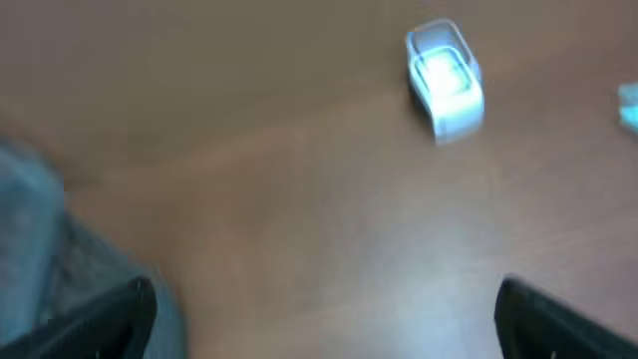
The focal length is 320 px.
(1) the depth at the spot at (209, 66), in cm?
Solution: ~55 centimeters
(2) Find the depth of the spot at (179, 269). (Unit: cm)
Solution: ~49 centimeters
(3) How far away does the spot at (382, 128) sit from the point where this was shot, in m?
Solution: ~0.56 meters
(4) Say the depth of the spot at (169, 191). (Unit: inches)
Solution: ~23 inches
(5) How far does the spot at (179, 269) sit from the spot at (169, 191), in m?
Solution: ~0.15 meters
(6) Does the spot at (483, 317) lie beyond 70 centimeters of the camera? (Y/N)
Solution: N
